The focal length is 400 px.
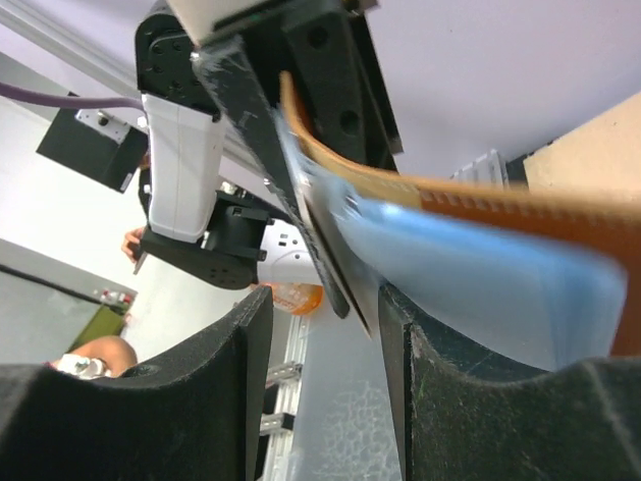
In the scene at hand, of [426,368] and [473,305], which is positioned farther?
[473,305]

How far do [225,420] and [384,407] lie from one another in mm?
598

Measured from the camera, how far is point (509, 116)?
61.4 centimetres

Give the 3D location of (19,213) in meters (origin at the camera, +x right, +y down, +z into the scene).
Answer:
(-1.779, -0.160, 2.374)

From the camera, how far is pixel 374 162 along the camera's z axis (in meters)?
0.194

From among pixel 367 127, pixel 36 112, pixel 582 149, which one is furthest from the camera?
pixel 36 112

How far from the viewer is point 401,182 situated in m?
0.107

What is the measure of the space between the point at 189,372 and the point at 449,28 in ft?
1.899

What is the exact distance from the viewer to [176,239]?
1.380 feet

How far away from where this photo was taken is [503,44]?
52.7cm

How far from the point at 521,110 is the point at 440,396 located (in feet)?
2.122

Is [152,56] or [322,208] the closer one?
[322,208]

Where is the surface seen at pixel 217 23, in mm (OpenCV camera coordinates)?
(-41, -86, 159)

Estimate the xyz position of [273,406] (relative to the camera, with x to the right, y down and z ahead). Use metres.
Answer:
(-0.108, 0.382, 0.916)

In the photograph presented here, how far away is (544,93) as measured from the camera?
571 mm

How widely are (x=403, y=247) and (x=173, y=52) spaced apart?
0.206m

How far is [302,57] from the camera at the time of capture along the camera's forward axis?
0.151 m

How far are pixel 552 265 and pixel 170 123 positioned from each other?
0.277 meters

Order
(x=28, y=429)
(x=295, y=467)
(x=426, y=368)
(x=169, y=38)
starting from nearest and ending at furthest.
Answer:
(x=28, y=429) → (x=426, y=368) → (x=169, y=38) → (x=295, y=467)

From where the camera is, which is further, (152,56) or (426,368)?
(152,56)

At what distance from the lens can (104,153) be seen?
108.2 centimetres

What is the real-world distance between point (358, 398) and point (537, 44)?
0.596 meters

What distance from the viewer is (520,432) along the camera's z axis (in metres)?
0.045
